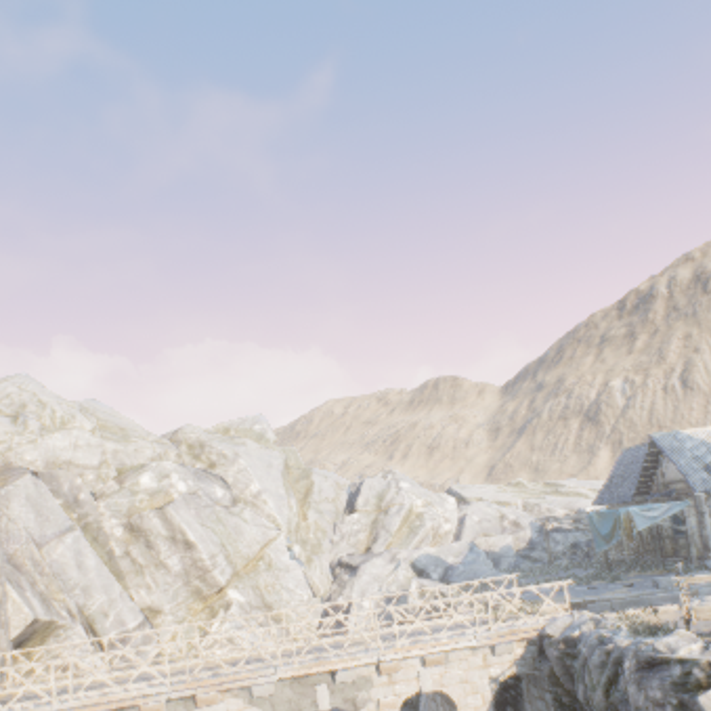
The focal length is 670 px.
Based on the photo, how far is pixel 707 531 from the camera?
28516 mm

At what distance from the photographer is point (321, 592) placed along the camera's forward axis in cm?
3649

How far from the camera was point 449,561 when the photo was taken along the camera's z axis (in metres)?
37.3

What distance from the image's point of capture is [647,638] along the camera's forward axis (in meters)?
15.3

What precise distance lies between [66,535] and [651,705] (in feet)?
84.5

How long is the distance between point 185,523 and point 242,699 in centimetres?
1777

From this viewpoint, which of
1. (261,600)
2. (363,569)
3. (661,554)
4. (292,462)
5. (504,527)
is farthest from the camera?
(292,462)

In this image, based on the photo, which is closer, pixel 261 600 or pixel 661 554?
pixel 661 554

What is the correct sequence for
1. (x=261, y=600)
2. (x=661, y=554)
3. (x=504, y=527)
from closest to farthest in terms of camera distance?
(x=661, y=554)
(x=261, y=600)
(x=504, y=527)

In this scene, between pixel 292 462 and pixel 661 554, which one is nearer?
pixel 661 554

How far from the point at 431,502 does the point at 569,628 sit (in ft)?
80.5

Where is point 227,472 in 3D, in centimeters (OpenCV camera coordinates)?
(-779, 751, 4051)

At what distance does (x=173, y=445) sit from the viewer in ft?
137

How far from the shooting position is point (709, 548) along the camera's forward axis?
28.3 metres

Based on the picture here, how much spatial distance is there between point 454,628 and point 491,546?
67.0ft

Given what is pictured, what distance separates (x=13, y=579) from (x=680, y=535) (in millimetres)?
29232

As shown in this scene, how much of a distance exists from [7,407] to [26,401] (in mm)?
1528

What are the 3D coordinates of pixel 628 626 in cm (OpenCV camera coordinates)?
(751, 752, 1728)

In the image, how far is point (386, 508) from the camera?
137 feet

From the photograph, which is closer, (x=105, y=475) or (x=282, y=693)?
(x=282, y=693)

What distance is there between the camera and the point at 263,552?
36.6 metres

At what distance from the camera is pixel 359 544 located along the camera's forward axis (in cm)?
3988

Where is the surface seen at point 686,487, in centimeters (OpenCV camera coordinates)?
(1543, 635, 3024)
